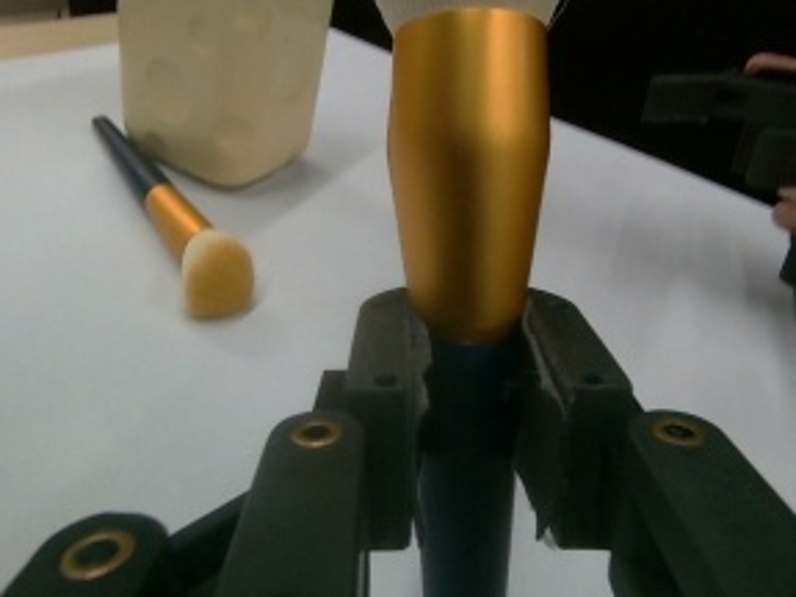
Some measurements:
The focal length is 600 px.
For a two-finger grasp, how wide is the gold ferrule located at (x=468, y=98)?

0.019 meters

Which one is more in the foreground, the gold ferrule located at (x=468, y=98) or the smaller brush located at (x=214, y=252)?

The gold ferrule

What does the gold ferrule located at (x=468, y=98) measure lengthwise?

0.041 meters

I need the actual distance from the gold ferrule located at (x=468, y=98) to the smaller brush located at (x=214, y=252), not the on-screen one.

0.183 meters

